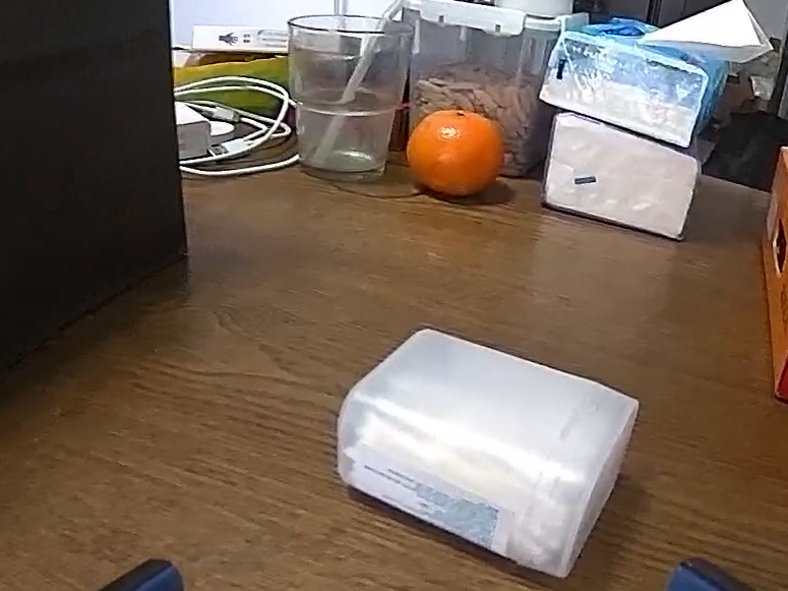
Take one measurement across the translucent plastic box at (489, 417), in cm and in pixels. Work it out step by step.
Real size: about 6.4 cm
Edges: (441, 529), (516, 357)
Apparent size = sqrt((516 - 441)^2 + (529 - 357)^2) = 188 px
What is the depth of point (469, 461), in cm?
22.6
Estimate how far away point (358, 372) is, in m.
0.318
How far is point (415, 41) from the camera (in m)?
0.518
